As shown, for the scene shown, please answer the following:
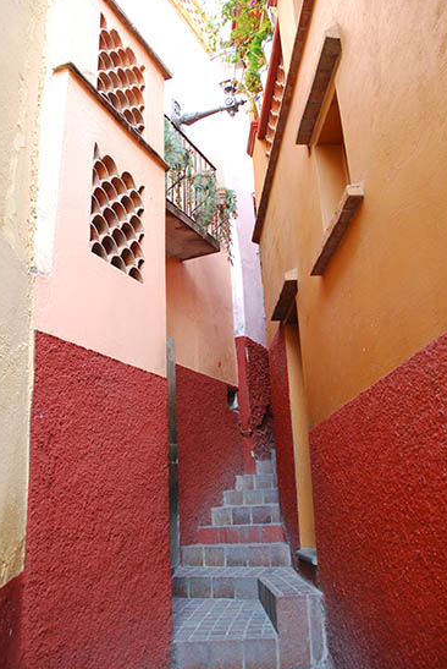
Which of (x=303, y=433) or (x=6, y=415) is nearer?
(x=6, y=415)

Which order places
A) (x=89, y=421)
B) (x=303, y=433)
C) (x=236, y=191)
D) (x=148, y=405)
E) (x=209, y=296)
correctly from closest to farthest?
(x=89, y=421), (x=148, y=405), (x=303, y=433), (x=209, y=296), (x=236, y=191)

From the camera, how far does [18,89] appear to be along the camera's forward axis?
3.00 m

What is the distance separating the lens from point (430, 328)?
1.98 m

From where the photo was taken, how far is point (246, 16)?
19.9ft

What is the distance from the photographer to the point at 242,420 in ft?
25.7

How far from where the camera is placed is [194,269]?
24.6ft

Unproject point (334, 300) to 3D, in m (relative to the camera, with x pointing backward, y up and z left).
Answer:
(-3.47, 0.23, -0.75)

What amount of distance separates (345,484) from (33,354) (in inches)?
80.3

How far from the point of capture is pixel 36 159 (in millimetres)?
3168

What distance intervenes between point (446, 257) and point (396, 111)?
0.81 m

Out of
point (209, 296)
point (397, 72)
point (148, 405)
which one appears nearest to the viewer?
point (397, 72)

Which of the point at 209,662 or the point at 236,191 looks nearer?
the point at 209,662

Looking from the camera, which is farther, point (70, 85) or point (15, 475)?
point (70, 85)

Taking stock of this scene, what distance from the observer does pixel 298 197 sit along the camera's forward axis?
4505 mm

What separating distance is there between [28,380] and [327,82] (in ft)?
8.68

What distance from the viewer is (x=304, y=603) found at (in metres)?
4.04

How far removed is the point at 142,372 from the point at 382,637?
2263mm

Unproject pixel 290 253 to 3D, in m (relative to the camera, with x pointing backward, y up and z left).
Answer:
(-5.09, 0.80, -0.66)

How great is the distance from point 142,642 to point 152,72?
4.86 metres

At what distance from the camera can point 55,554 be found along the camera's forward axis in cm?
274

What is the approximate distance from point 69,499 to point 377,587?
172 cm

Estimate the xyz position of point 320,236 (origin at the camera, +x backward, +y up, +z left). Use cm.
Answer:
(-374, 72, -71)
